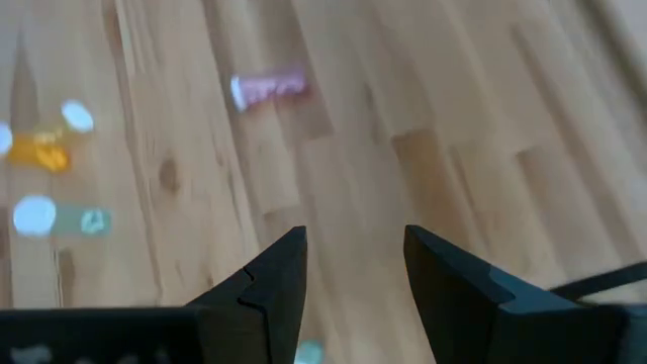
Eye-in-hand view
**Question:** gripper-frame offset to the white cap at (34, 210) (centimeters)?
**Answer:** Shift 27.8 cm left, 7.2 cm down and 17.0 cm forward.

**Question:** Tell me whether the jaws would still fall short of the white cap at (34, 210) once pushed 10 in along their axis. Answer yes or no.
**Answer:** No.

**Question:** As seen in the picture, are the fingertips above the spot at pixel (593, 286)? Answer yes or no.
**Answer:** Yes.

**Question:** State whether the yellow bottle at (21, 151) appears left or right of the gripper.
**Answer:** Left.

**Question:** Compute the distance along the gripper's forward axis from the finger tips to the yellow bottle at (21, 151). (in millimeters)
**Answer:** Something like 159 mm.

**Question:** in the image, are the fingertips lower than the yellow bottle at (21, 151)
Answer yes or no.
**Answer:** Yes.

